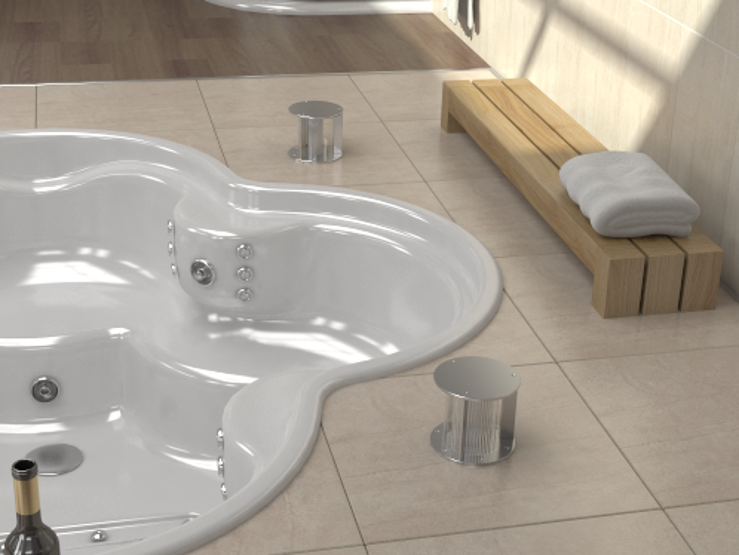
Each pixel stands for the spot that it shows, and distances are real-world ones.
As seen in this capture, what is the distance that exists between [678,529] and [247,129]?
208 centimetres

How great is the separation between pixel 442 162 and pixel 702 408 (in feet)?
4.46

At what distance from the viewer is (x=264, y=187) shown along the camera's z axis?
3.35m

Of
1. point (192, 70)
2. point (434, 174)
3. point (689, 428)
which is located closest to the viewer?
point (689, 428)

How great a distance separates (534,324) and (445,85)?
1261mm

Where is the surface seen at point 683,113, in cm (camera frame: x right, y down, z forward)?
(74, -39, 309)

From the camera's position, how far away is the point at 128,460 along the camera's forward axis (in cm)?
340

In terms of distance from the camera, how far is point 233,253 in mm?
3271

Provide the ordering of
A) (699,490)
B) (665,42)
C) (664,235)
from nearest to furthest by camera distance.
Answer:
1. (699,490)
2. (664,235)
3. (665,42)

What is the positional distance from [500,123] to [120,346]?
3.85ft

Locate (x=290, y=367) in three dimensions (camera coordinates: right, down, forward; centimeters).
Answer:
(-20, 23, 336)

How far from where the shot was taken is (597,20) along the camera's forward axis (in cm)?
356

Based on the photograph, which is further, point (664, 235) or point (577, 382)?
point (664, 235)

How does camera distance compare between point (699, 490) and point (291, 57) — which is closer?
point (699, 490)

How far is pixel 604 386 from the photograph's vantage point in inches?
99.0

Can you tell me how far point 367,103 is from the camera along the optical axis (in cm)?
408

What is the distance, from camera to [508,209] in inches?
130

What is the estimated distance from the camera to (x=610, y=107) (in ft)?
11.5

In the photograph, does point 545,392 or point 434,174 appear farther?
point 434,174

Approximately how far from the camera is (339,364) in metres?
3.36

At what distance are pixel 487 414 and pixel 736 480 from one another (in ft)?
1.44

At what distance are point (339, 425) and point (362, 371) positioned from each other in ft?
0.56

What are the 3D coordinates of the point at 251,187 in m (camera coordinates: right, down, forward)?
(-0.30, -0.23, 3.36)
